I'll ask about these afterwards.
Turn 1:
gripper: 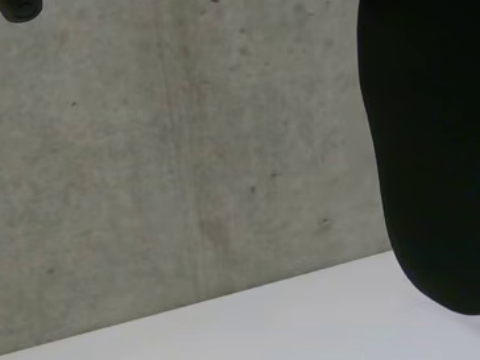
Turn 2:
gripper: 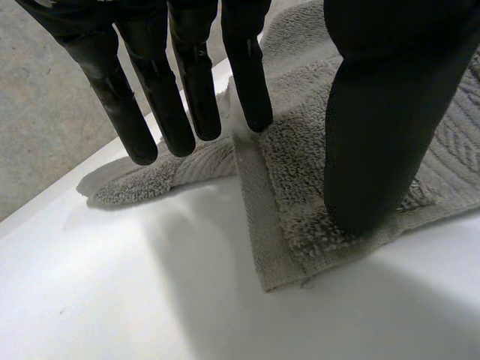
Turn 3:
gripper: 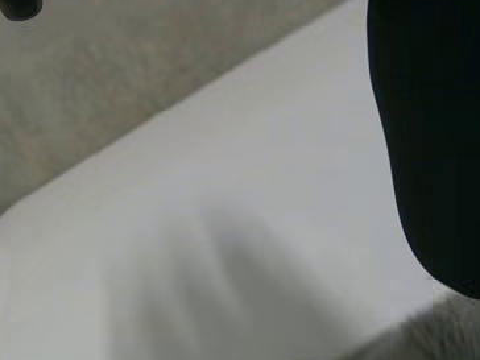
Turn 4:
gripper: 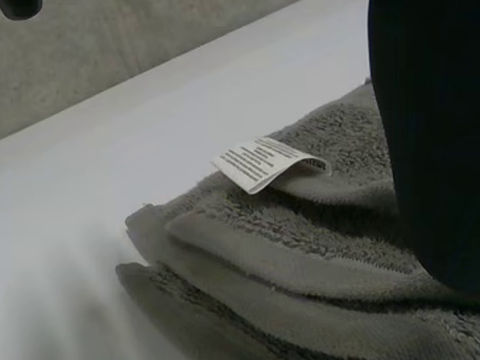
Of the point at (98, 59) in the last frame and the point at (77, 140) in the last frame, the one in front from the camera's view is the point at (77, 140) in the last frame.
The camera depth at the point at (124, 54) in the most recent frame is 68.8 cm.
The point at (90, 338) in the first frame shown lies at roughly 69.5 cm from the camera.
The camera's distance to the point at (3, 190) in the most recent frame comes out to 43.9 cm.
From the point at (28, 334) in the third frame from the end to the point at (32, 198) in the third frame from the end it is 44.6 cm.
